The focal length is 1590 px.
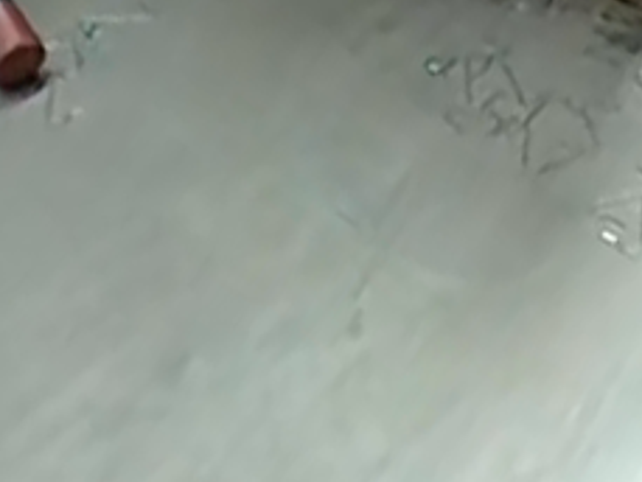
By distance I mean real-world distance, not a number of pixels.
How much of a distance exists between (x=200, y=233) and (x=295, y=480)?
0.433 ft

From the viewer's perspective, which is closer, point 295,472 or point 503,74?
point 295,472

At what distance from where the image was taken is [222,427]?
0.531 m

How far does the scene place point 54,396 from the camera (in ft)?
1.781

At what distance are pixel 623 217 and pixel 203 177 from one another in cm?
16.6

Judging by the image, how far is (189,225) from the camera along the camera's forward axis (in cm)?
61.2

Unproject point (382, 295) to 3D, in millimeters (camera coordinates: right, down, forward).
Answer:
(22, 19, 568)

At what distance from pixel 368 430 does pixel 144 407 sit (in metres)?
0.077

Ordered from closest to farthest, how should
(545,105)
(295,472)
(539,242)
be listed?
(295,472) < (539,242) < (545,105)

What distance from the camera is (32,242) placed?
60.8 cm

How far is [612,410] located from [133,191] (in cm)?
21.3

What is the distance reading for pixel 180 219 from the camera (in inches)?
24.27

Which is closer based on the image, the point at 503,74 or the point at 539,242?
the point at 539,242

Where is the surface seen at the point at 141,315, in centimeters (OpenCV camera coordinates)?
(-6.4, 2.7, 57.3)

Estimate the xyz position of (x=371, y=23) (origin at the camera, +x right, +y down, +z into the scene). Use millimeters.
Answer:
(22, -96, 701)

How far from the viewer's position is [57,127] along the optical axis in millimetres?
664

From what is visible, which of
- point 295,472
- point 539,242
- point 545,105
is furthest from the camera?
point 545,105

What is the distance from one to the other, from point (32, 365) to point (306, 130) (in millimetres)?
162

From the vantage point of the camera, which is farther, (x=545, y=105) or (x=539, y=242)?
(x=545, y=105)

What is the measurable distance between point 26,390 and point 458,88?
22.4 cm

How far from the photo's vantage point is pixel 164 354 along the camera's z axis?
0.559m

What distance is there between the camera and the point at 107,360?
556 millimetres

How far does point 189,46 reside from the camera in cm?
70.2
